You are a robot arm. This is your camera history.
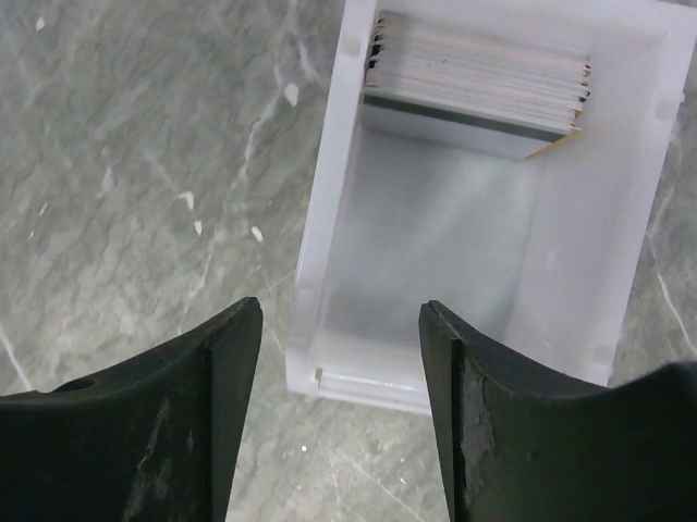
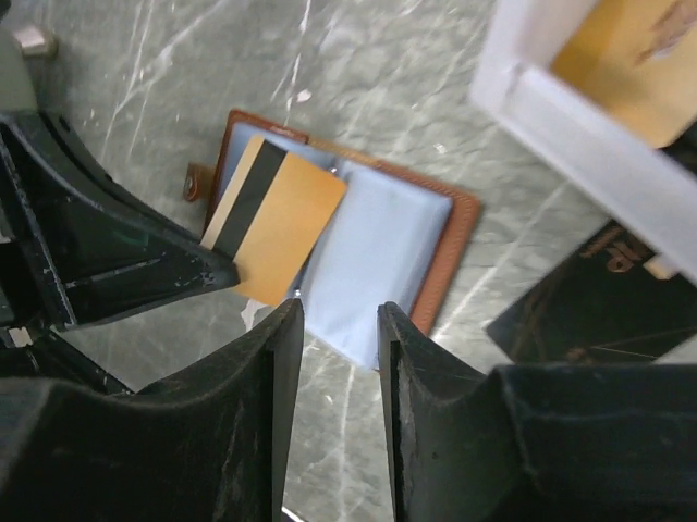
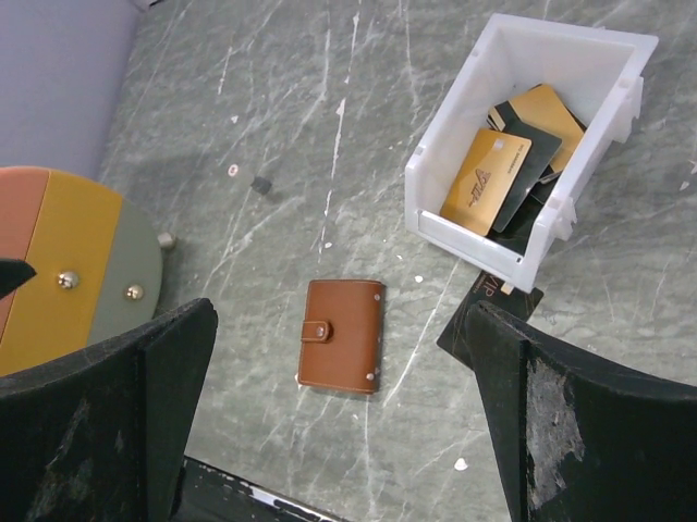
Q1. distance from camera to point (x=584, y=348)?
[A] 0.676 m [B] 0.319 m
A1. [B]

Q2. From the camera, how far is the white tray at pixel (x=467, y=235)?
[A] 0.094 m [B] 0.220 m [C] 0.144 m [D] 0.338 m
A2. [D]

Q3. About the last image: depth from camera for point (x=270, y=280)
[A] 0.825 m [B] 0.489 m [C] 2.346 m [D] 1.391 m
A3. [B]

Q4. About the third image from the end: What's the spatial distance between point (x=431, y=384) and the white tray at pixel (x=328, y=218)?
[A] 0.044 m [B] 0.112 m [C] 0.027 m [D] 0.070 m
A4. [D]

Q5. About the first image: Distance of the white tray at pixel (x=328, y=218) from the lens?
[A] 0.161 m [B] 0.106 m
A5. [A]

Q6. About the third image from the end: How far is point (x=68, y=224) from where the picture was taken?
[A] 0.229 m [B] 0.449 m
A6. [A]

